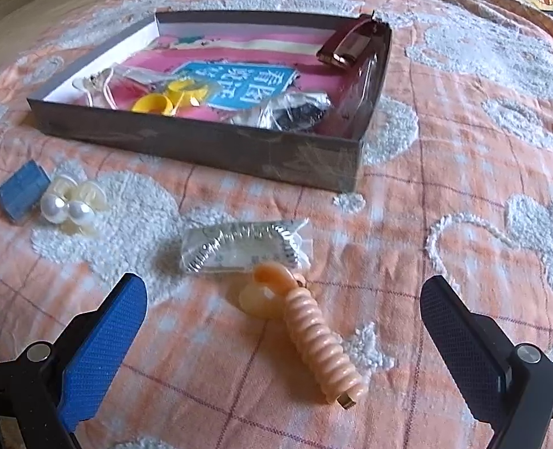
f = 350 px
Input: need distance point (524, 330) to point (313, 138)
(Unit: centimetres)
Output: 15.7
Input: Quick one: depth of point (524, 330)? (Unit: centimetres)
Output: 14.3
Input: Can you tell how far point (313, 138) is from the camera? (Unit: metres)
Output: 0.189
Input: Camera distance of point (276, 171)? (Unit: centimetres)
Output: 21.9
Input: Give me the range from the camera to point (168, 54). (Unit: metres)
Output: 0.367
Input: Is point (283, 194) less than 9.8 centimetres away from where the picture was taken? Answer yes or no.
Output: No.
